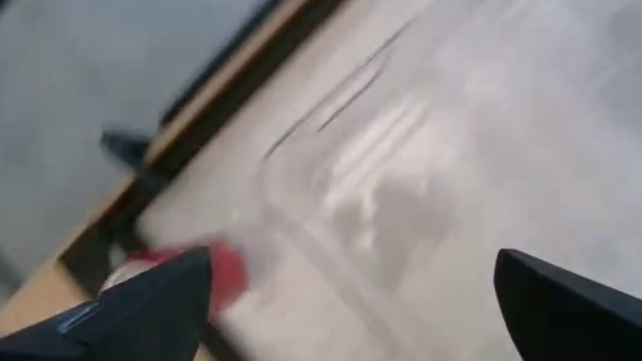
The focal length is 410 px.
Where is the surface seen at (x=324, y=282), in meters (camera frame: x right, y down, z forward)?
(0.003, 0.089, 0.358)

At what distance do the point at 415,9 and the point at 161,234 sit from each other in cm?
30.1

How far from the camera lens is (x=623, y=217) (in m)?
0.323

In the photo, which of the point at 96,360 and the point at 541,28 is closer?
the point at 96,360

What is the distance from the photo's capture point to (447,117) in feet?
1.138

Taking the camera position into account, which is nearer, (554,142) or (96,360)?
(96,360)

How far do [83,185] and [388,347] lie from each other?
1.273 meters

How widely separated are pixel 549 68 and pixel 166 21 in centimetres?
123.4

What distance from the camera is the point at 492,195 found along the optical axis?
0.339 metres

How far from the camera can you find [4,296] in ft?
4.349

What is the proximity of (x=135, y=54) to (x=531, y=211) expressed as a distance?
130.1cm

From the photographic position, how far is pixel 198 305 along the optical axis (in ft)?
0.312

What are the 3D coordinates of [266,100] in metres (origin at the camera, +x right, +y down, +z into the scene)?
(-0.050, -0.072, 0.372)

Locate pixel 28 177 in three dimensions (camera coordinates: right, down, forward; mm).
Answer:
(-986, -9, 1346)

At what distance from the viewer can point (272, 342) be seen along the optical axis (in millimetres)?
364

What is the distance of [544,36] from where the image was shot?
0.337 metres

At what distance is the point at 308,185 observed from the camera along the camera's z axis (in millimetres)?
363

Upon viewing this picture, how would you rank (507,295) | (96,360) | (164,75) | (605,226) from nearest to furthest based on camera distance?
(96,360) < (507,295) < (605,226) < (164,75)

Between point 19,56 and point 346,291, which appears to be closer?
point 346,291

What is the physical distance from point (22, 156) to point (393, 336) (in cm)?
149.1

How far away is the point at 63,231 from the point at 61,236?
0.057 feet

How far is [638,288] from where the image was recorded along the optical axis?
319 mm

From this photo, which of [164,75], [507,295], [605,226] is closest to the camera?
[507,295]
